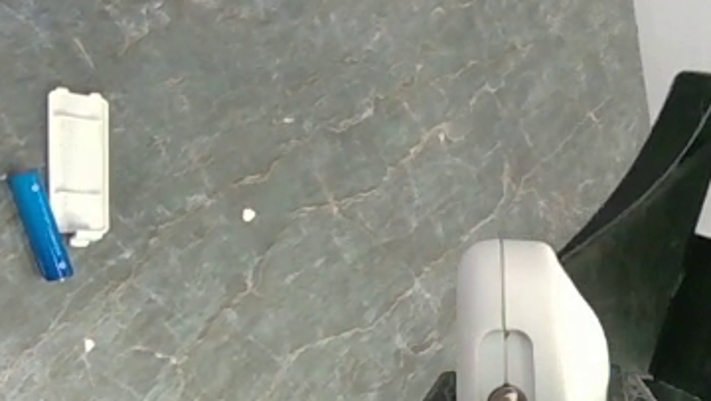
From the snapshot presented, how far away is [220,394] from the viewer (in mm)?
421

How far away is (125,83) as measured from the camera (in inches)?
15.56

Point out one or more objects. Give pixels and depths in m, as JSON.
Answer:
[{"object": "white battery cover", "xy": [76, 160], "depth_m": 0.377}, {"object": "blue battery", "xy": [36, 224], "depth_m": 0.359}, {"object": "remote control", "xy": [530, 400], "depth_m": 0.102}]

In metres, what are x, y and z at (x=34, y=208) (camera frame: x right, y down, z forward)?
(-0.118, 0.004, 0.359)

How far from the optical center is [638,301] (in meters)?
0.246

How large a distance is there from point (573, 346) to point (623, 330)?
0.150 meters

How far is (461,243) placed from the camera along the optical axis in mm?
556

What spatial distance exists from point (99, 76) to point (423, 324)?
0.237m

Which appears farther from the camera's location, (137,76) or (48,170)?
(137,76)

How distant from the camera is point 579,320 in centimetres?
10.7

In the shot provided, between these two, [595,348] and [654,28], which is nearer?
[595,348]

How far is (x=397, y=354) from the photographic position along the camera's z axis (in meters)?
0.508

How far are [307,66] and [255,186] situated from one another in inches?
2.87

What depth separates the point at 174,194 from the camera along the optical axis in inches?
16.13

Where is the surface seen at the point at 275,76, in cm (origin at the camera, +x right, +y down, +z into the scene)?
(-3.7, -6.1, 45.3)

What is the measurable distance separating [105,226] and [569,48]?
1.336 feet

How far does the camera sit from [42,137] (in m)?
0.370

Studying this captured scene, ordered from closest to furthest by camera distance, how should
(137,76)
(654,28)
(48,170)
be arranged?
(48,170) → (137,76) → (654,28)
